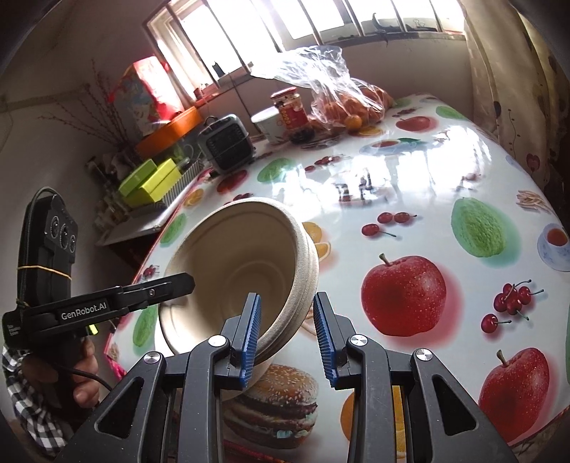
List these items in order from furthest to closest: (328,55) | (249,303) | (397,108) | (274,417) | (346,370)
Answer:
1. (397,108)
2. (328,55)
3. (274,417)
4. (249,303)
5. (346,370)

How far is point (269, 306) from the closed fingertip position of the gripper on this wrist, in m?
0.040

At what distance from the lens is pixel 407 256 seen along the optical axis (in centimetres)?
19.6

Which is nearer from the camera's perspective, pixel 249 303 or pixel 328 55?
pixel 249 303

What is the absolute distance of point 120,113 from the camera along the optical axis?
2.239ft

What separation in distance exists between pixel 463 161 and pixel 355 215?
20.9 centimetres

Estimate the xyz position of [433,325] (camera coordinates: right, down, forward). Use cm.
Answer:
(12.4, 7.0, 14.3)

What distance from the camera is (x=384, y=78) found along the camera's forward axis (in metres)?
0.486

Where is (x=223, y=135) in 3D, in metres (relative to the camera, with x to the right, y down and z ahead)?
(-0.146, -0.254, 0.464)

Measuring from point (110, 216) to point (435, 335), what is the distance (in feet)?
4.057

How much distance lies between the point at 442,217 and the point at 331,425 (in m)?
0.238

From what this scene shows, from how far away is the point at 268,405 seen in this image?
6.03 inches

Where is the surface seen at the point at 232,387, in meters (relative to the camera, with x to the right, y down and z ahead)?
(-0.019, 0.052, 0.065)

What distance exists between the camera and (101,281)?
848mm

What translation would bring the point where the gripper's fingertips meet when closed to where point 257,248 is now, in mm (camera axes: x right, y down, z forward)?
(-24, -31, 53)

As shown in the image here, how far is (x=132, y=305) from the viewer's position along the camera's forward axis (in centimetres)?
11.7

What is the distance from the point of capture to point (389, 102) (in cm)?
44.6

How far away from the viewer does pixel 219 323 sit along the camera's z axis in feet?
0.556

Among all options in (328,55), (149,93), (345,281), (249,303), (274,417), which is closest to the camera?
(249,303)

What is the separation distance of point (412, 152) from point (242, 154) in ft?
1.283

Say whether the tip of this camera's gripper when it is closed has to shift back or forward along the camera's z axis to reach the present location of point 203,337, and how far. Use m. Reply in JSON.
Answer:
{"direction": "forward", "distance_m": 0.020}

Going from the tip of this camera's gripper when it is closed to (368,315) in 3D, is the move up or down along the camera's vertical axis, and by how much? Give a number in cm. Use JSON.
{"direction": "down", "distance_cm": 2.9}

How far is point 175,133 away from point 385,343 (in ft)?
2.723

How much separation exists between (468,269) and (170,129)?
2.826 ft

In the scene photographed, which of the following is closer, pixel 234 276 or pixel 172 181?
pixel 234 276

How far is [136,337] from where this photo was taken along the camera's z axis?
0.280m

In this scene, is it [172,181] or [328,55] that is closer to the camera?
[328,55]
